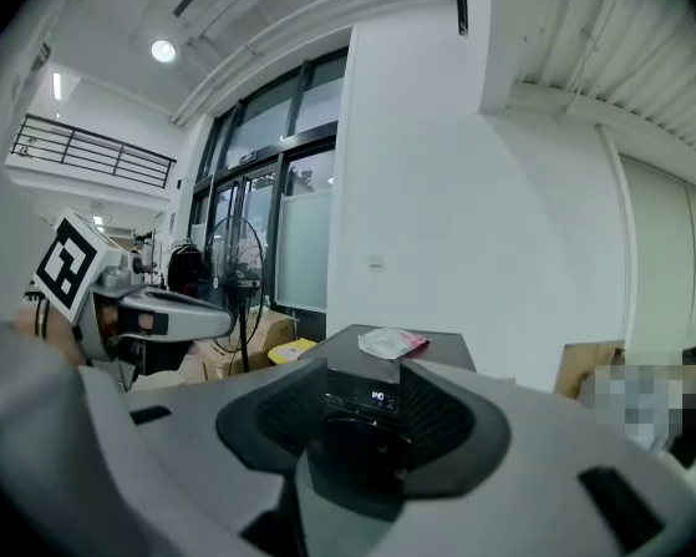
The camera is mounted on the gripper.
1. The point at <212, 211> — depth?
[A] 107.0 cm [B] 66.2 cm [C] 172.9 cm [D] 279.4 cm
D
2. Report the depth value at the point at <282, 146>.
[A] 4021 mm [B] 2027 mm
B
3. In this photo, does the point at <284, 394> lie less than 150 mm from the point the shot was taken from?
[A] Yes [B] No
A
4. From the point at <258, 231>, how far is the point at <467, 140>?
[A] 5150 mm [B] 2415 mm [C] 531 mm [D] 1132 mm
B
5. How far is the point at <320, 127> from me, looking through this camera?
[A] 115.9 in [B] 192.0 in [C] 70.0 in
C
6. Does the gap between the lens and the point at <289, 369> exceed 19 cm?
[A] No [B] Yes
A
